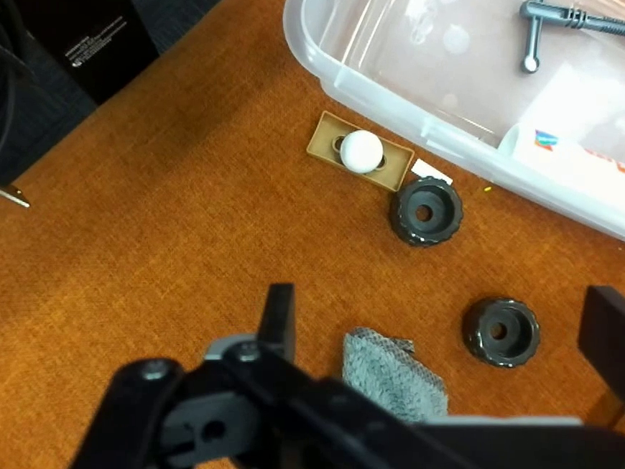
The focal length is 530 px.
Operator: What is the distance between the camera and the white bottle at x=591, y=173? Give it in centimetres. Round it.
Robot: That's 42 centimetres.
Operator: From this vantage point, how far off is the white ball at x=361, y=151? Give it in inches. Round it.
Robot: Depth: 17 inches.
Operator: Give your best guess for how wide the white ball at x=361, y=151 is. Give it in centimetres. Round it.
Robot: 4 centimetres
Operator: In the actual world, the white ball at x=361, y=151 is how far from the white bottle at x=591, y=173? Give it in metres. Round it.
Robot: approx 0.19 metres
